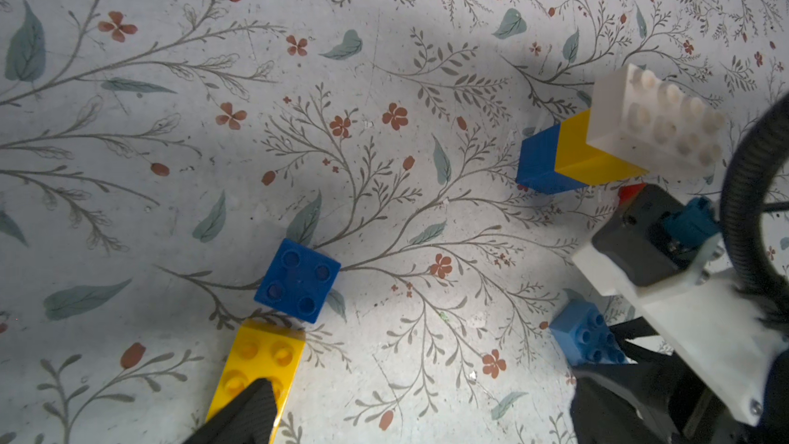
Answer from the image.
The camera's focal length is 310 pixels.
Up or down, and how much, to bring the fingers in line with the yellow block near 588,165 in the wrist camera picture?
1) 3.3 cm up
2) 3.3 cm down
1)
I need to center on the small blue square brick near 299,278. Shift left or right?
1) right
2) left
2)
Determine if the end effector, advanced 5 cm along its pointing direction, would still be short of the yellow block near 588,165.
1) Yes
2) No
1)
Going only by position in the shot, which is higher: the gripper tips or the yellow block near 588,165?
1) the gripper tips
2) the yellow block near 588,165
2)
